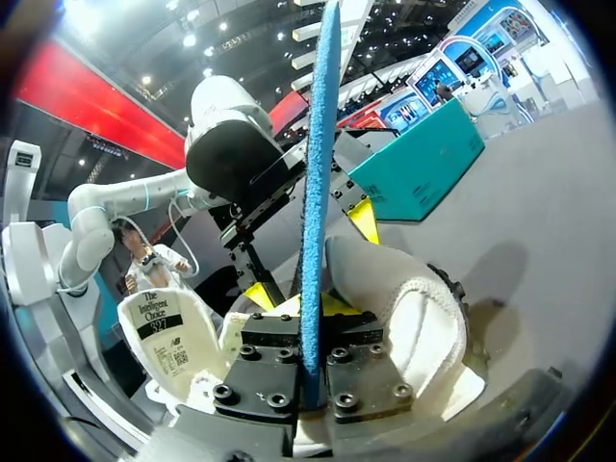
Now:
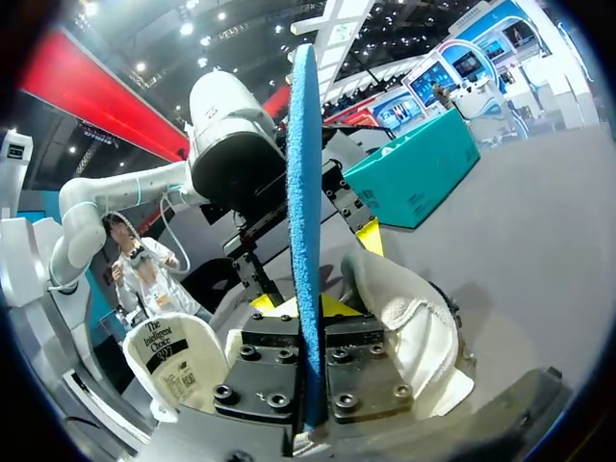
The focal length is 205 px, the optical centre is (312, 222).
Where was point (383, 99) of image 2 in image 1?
[389, 101]
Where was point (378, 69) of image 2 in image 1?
[382, 71]
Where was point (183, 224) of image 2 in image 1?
[195, 233]
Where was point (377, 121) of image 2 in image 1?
[385, 123]
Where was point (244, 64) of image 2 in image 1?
[250, 73]
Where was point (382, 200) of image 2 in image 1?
[387, 194]
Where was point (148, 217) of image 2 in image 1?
[161, 226]
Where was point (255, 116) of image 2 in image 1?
[251, 112]
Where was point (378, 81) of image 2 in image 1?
[383, 83]
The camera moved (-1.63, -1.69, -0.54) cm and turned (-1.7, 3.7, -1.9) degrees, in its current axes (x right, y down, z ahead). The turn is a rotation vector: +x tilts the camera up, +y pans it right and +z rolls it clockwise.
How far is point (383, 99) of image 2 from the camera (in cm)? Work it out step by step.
Same point in image 1: (389, 101)
Lens distortion: too large to triangulate
Estimated depth ≈ 591.1 cm
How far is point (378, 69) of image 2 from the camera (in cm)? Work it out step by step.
Same point in image 1: (382, 71)
Lens distortion: too large to triangulate
Estimated depth ≈ 590.7 cm
